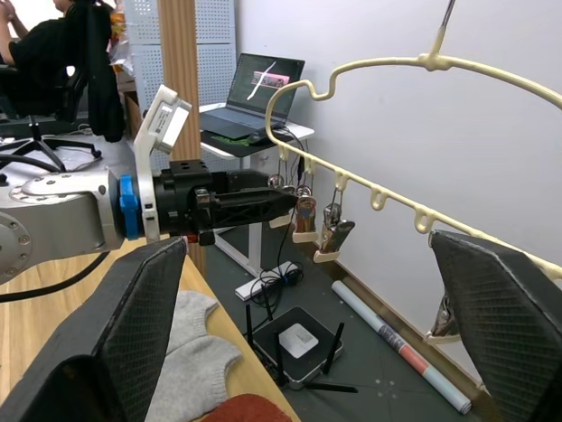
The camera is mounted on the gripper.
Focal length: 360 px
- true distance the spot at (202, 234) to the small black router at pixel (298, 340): 97 cm
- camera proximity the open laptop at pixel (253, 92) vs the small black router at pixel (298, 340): The small black router
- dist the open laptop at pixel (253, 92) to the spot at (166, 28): 94 cm
